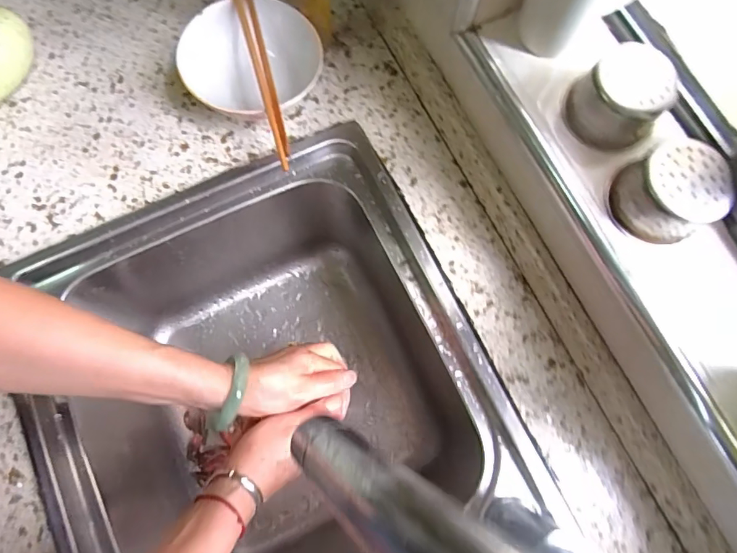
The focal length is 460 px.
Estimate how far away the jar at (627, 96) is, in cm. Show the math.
Opposite edges: (577, 138), (667, 58)
Real size ≈ 9.3 cm
Apparent size = √((667 − 577)² + (138 − 58)²) = 120 px
Distance from the camera = focal length × real size ÷ apparent size = 460 × 9.3 ÷ 120 = 35.6 cm
